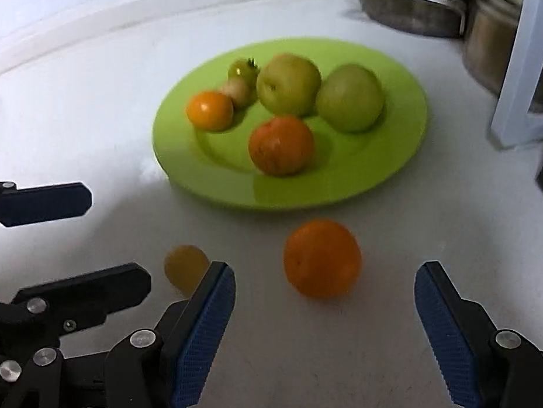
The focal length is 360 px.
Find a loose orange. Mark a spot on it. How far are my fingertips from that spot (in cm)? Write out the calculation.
Where the fingertips would meet: at (328, 269), depth ~ 12.9 cm
Loose orange: at (321, 258), depth ~ 16.6 cm
Forward = object depth - fingertip depth = 16.6 - 12.9 = 3.7 cm
Right of the fingertips ~ -0.3 cm
Down from the fingertips ~ 0.5 cm
Straight-line distance = sqrt(forward**2 + right**2 + down**2) = sqrt(3.7**2 + (-0.3)**2 + 0.5**2) = 3.7 cm
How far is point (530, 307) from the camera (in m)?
0.172
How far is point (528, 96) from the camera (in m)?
0.217
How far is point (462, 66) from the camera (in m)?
0.356
